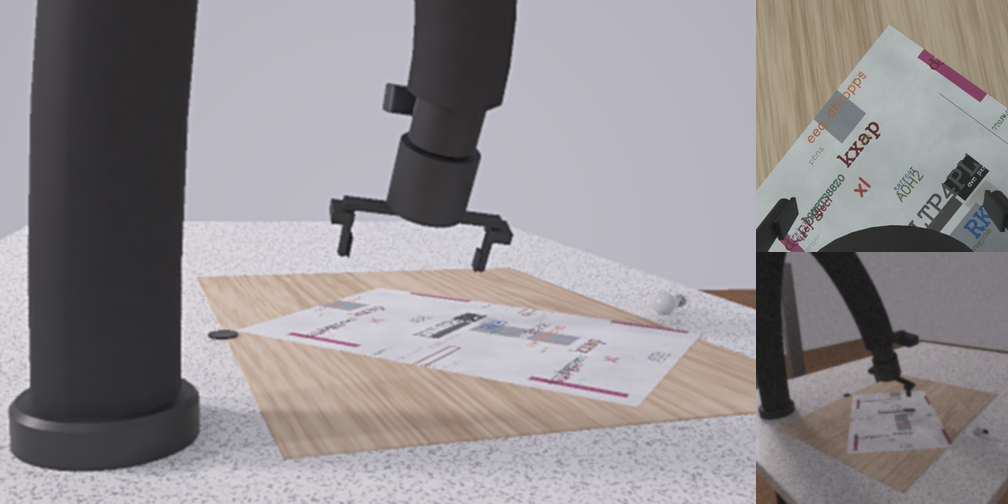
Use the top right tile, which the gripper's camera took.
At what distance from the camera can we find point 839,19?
177mm

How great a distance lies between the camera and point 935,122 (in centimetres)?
15.7

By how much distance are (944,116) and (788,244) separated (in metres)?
0.164

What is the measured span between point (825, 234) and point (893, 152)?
8.6 cm

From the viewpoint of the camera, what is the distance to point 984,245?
144 mm

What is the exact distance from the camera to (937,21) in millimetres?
163

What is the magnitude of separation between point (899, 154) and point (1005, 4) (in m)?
0.147

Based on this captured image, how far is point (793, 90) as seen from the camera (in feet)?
0.582

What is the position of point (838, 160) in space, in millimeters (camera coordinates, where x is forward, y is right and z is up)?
(166, -36, -28)

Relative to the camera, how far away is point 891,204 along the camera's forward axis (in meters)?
0.156

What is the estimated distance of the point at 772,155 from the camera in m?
0.175

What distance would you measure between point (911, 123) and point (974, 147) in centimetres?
5.2

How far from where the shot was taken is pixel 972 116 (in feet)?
0.501

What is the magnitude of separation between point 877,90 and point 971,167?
9.6cm

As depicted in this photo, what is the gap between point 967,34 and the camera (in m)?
0.159

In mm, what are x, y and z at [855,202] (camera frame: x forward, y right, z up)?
(161, -22, -62)

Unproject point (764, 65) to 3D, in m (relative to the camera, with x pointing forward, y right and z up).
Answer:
(0.184, -0.106, 0.054)

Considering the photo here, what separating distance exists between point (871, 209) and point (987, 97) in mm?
126
